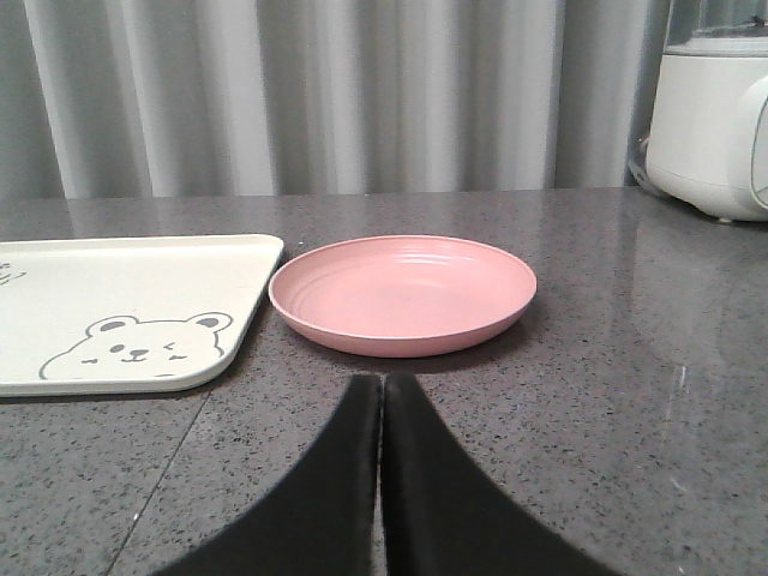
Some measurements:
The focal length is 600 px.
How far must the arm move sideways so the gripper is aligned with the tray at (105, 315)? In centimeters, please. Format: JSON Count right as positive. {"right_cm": -20.4}
